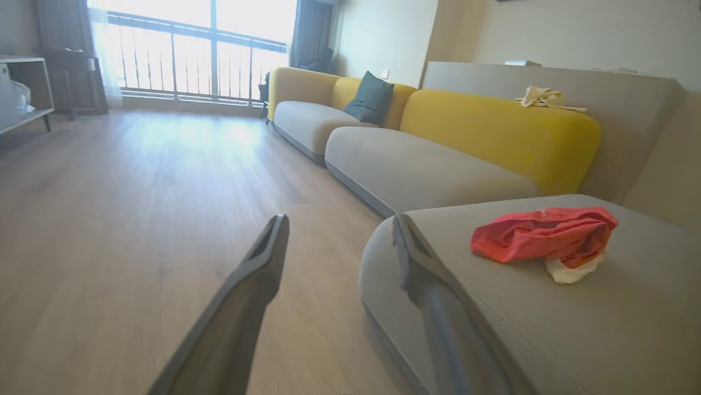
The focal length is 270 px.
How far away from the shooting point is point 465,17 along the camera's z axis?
205.1 cm

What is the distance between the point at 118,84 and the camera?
2.608m

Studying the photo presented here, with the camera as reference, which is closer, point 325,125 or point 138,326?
point 138,326

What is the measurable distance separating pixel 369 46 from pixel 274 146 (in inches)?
56.42

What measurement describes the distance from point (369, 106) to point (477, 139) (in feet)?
2.834

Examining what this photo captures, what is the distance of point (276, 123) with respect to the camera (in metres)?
2.599

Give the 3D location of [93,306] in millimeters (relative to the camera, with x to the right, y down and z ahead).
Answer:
(-668, 307, 665)

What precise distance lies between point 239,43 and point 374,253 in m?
3.337

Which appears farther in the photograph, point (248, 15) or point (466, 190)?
point (248, 15)

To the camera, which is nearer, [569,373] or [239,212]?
[569,373]

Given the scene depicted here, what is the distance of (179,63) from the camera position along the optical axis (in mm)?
2903

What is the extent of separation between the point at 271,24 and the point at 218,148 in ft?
6.598

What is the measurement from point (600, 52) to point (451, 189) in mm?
1292

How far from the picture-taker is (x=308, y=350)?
2.180ft

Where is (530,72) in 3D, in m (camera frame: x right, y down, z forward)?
(1.003, -0.645, 1.445)

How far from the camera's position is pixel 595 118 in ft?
3.973

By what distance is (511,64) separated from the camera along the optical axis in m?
1.548

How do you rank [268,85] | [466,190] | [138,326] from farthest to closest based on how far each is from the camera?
[268,85], [466,190], [138,326]

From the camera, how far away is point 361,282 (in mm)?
719

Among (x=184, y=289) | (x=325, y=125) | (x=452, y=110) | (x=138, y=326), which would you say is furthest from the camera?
(x=325, y=125)

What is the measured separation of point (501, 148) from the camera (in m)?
1.338

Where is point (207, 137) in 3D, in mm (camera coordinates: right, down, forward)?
(-1166, -423, 2185)

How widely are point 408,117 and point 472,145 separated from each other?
57.1 cm
